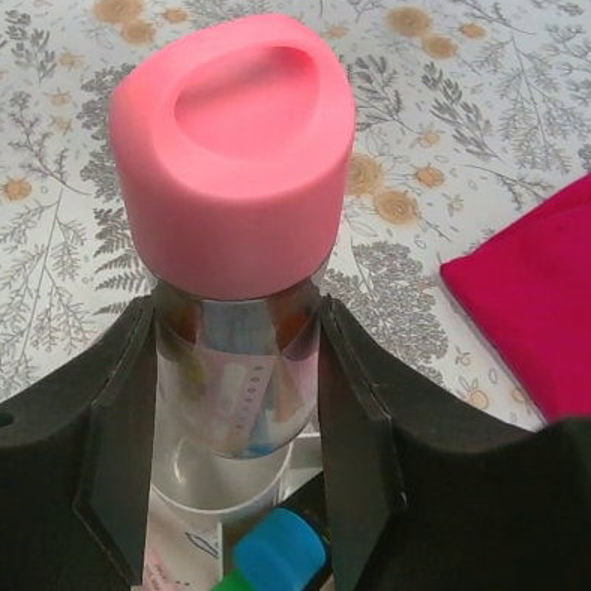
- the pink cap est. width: 3.9 cm
